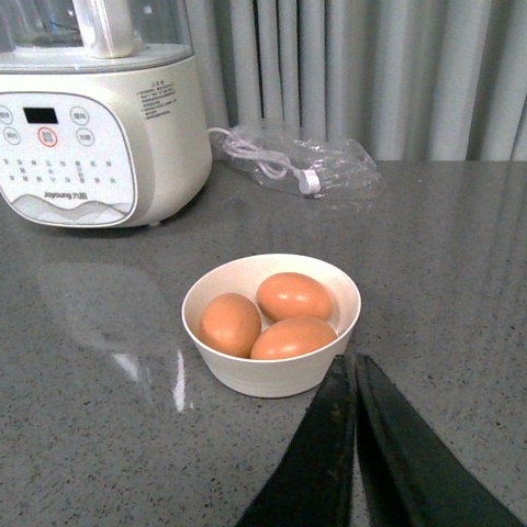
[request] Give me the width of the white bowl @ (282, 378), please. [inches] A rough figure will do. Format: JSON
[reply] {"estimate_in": 4}
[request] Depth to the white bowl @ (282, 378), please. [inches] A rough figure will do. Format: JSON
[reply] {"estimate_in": 10}
